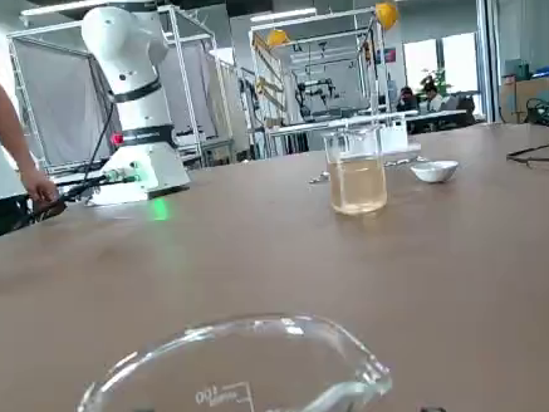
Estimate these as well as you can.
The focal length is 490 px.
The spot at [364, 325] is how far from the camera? around 279 millimeters
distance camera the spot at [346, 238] around 484 millimeters
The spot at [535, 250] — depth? around 350 millimeters
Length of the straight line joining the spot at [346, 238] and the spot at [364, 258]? around 79 millimeters
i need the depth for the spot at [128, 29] around 1035 millimeters
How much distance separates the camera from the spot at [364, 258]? around 407 millimeters
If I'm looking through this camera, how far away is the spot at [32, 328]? around 374 millimeters
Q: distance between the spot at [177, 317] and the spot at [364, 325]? around 140 millimeters
